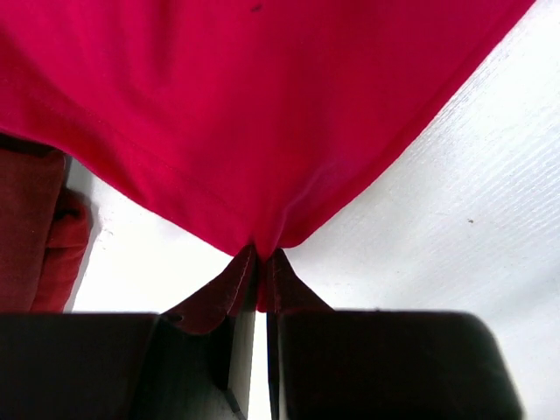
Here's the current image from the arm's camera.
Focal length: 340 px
Relative to the camera, pixel x=15, y=119 sits at a depth of 12 centimeters.
Relative to the camera, pixel x=540, y=17 sits at a depth of 10 centimeters.
Relative to the camera, pixel x=146, y=25 sits at a depth of 11 centimeters.
Relative to the camera, pixel x=546, y=239 sits at a depth of 14 centimeters.
Relative to the camera, pixel x=314, y=351 sits at a depth of 4 centimeters.
Relative to the camera, pixel x=493, y=125 sits at a depth of 12 centimeters.
